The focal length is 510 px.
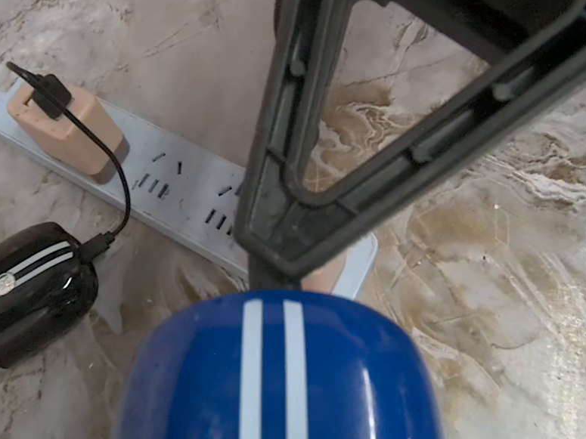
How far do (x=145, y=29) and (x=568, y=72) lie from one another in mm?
307

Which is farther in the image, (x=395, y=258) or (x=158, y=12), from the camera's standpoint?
(x=158, y=12)

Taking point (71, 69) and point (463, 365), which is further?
point (71, 69)

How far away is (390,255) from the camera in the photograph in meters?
0.262

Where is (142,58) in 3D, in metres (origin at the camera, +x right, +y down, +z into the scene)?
(-0.099, -0.099, 0.325)

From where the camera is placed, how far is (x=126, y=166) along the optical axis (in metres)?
0.262

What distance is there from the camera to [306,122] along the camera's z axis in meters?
0.092

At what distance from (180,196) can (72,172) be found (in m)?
0.076

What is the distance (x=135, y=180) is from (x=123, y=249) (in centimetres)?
4.1

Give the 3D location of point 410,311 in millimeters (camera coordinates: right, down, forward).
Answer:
(57, 42, 253)

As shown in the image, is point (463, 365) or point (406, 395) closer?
point (406, 395)

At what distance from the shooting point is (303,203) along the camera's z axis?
92 mm

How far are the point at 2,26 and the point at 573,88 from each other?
38.1 centimetres

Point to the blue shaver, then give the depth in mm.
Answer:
[269,409], 76 mm

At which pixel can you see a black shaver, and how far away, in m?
(16, 292), 0.239 m

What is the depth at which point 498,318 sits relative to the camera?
0.248 metres

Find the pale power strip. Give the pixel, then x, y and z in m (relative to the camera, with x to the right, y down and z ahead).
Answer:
[182, 186], at (-0.057, -0.016, 0.257)

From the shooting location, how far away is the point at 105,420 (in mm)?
247

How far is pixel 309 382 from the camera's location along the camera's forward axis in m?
0.078

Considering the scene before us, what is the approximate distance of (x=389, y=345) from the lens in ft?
0.279
